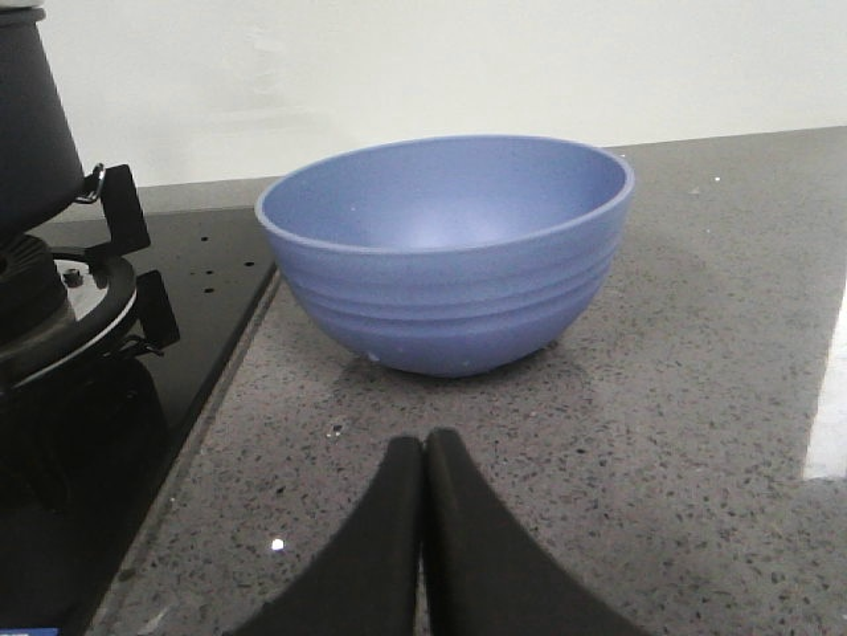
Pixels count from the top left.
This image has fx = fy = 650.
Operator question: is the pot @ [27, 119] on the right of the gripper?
No.
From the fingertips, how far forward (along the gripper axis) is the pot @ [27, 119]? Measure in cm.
Around 18.6 cm to go.
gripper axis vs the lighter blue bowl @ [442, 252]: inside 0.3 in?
No.
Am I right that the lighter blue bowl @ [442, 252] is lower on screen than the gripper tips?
No.
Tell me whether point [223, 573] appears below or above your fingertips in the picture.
Point [223, 573] appears below the fingertips in the picture.
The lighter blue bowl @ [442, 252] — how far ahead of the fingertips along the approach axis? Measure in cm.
Around 9.0 cm forward.
